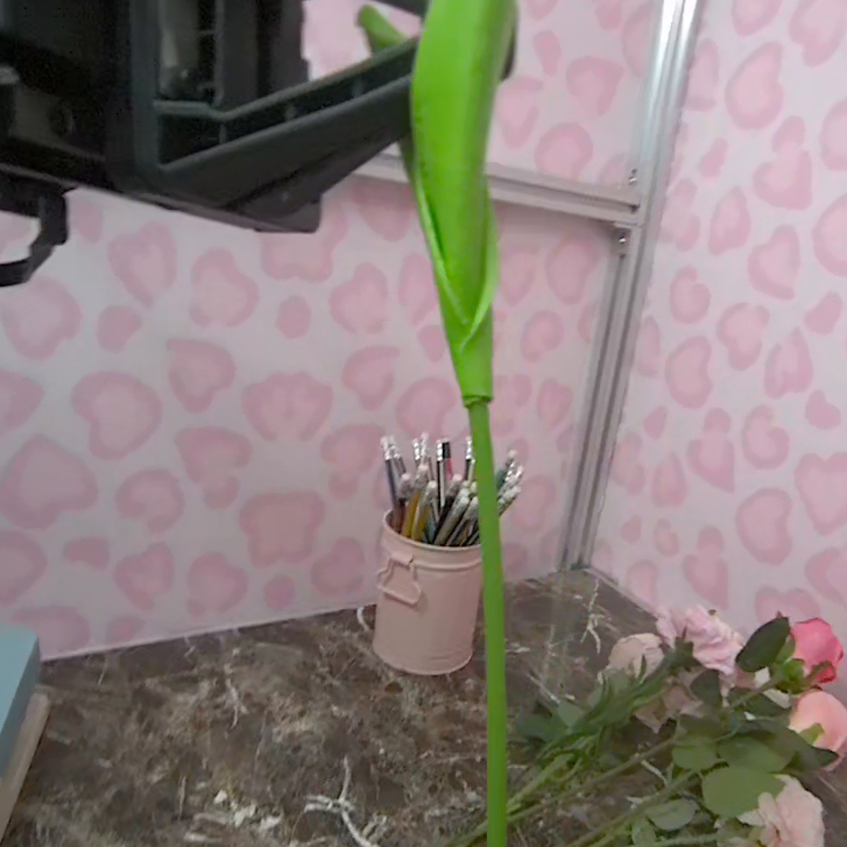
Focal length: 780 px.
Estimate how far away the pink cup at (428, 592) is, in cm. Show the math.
True size ≈ 11.2 cm
Edge pixels: (421, 675), (432, 546)
Size in pixels = √((432 - 421)² + (675 - 546)²) = 129 px
Depth = focal length × true size / size in pixels = 780 × 11.2 / 129 = 67.7 cm
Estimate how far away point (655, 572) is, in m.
0.905
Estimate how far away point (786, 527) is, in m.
0.762
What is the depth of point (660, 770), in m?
0.609
